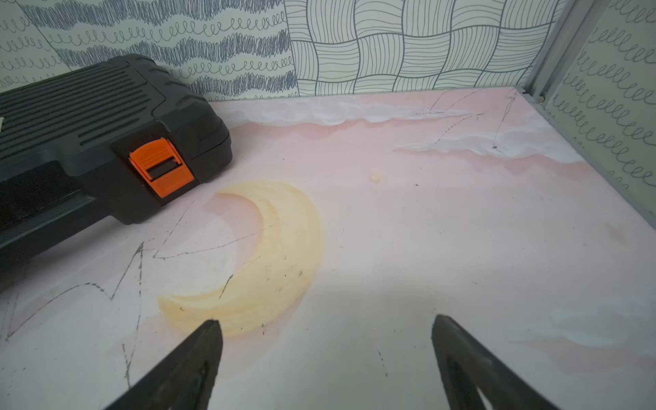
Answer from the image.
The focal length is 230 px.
Report the distance the black case near (78, 118) lies ahead of the fingertips along the gripper's heading.
169 mm.
What is the lateral distance, with direction, from the gripper tips to the black case near (78, 118)?
Left: 243 mm.
